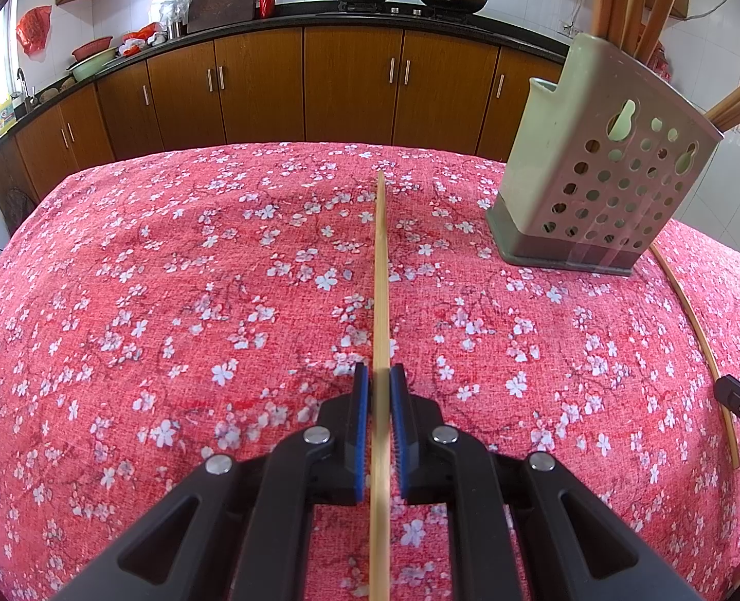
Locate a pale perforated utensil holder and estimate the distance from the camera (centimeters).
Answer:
(604, 179), 12.9 centimeters

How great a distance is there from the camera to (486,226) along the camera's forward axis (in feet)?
0.674

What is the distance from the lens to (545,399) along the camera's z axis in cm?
12.5

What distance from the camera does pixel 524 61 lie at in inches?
34.85

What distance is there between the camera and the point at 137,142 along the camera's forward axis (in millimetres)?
1156

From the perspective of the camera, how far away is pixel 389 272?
16.9cm

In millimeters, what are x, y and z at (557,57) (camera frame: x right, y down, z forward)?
(765, -1000, 833)

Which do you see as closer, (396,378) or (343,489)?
(343,489)

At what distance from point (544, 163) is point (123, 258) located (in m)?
0.263

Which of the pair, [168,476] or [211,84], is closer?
[168,476]

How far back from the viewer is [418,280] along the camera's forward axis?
0.166 m

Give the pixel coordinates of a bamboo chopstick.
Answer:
(382,272)

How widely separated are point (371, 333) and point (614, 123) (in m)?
0.161

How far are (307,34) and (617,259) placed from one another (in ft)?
4.176

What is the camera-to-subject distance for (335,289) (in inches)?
6.27

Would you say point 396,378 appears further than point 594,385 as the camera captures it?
No

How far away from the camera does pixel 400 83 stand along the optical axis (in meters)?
1.033

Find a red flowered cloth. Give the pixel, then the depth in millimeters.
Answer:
(148,296), 147 millimeters

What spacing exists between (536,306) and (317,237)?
13.3 centimetres

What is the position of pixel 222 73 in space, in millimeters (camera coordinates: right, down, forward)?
(-621, -945, 961)
